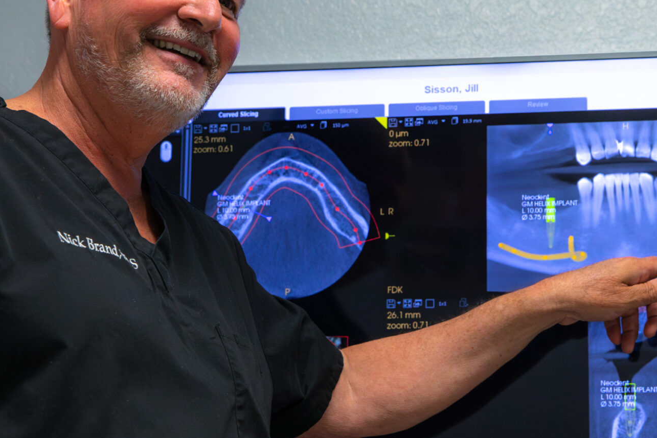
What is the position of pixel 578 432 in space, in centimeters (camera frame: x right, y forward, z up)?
(41, 162, -35)

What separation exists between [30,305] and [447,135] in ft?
2.74

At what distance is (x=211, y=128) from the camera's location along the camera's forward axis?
186 cm

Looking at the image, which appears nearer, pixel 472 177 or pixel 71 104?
pixel 71 104

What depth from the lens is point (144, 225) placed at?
1.51 metres

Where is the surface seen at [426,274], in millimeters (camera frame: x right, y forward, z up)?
(172, 1728, -98)

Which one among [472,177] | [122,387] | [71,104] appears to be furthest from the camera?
[472,177]

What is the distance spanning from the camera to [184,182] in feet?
6.14

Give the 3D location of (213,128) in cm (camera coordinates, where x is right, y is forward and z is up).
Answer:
(-21, 186, 17)

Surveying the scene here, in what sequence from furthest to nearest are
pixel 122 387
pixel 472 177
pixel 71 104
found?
pixel 472 177, pixel 71 104, pixel 122 387

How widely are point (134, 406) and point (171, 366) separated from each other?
70 mm

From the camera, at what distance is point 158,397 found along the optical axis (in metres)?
1.23

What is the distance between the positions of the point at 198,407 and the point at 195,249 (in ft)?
1.00

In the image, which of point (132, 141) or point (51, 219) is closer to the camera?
point (51, 219)

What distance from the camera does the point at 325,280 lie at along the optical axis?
1.78m

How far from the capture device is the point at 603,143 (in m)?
1.66

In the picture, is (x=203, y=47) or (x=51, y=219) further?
(x=203, y=47)

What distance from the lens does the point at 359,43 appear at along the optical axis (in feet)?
6.65

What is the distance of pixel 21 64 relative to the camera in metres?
2.25

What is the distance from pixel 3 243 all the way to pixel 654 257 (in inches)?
38.7

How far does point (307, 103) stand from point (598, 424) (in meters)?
0.77

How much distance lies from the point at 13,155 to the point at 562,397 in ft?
3.08

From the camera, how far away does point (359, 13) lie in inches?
80.2
